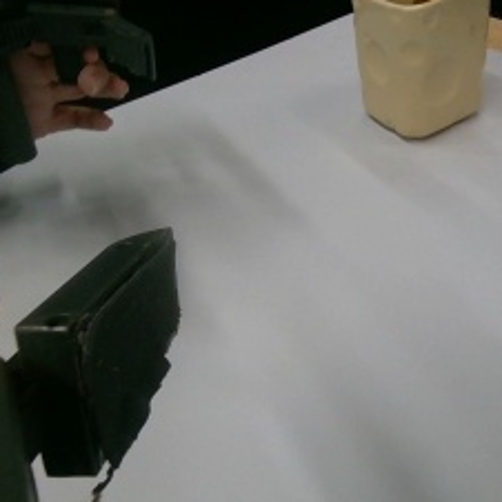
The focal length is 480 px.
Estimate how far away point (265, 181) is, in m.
0.389
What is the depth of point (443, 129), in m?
0.400
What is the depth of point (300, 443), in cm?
23.3
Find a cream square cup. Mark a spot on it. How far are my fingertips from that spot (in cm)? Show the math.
Where the fingertips would meet: at (352, 263), depth ≈ 11.2 cm
Cream square cup: at (418, 41), depth ≈ 33.0 cm
Forward = object depth - fingertip depth = 33.0 - 11.2 = 21.8 cm
Right of the fingertips ≈ 6.3 cm
Down from the fingertips ≈ -13.9 cm
Straight-line distance = √(forward² + right² + down²) = √(21.8² + 6.3² + (-13.9)²) = 26.6 cm
